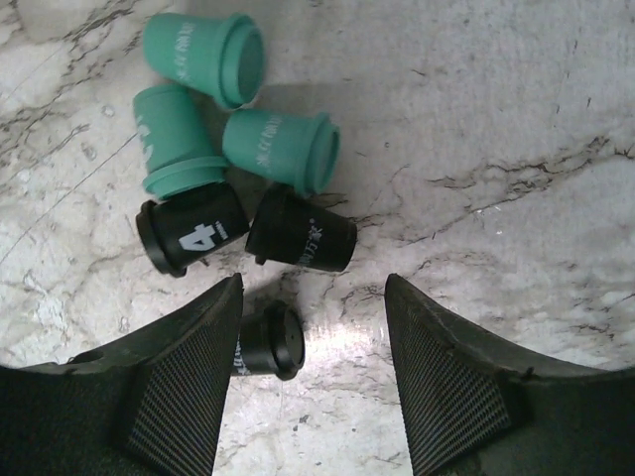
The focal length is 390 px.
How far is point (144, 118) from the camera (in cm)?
15.8
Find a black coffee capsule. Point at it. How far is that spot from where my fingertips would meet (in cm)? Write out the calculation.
Where the fingertips would meet: at (304, 287), depth ~ 14.9 cm
Black coffee capsule: at (184, 228), depth ~ 16.3 cm
Ahead = object depth - fingertip depth = 16.3 - 14.9 = 1.4 cm
Right of the fingertips ~ -5.1 cm
Down from the fingertips ~ -2.3 cm
Distance = sqrt(ahead**2 + right**2 + down**2) = sqrt(1.4**2 + (-5.1)**2 + (-2.3)**2) = 5.8 cm
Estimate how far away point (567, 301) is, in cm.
19.5
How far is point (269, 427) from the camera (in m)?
0.215
